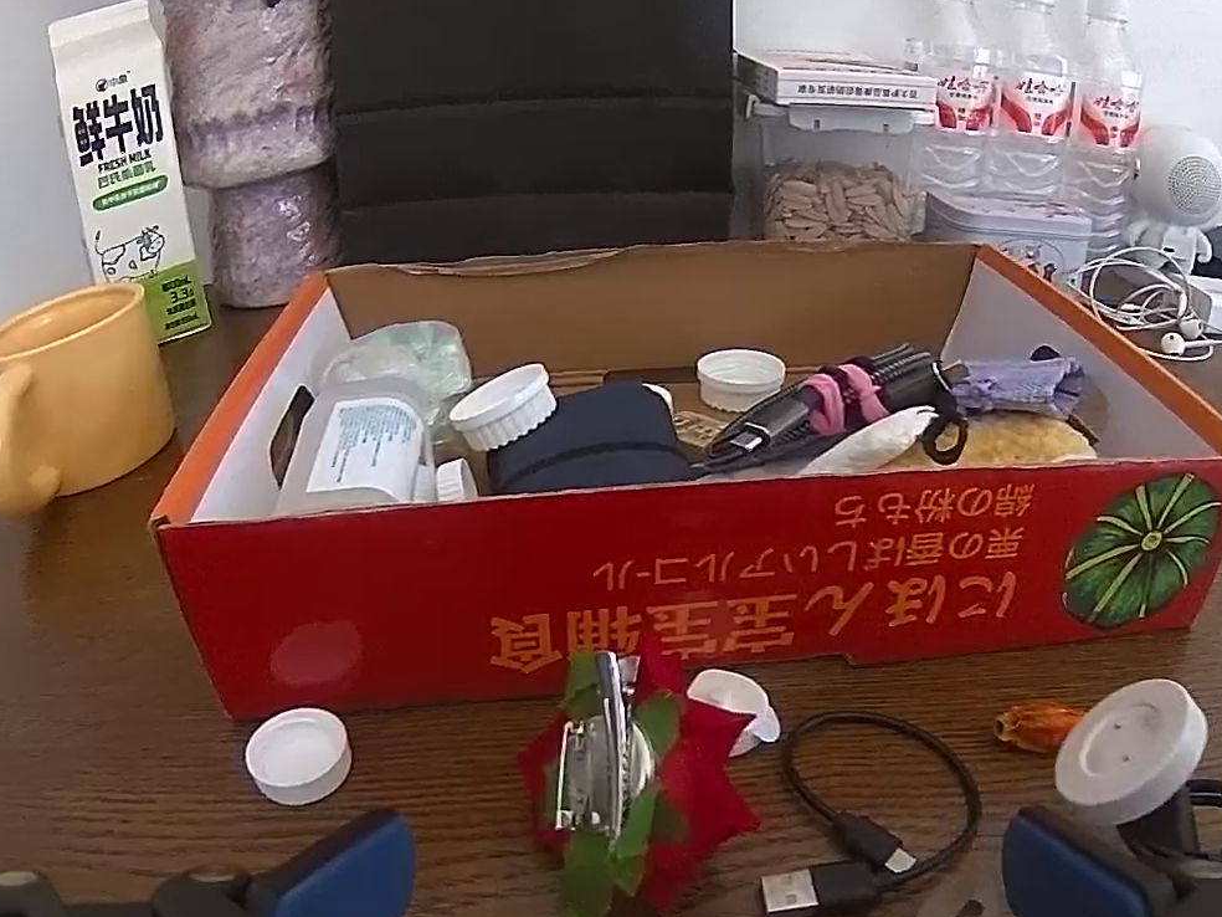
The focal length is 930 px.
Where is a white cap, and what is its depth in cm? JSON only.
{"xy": [518, 399], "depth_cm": 33.4}
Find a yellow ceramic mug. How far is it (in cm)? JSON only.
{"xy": [77, 399], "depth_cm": 34.7}
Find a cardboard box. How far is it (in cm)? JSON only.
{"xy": [442, 602], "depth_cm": 23.9}
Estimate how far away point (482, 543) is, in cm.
22.9
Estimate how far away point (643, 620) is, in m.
0.255
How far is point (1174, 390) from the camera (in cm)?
29.9
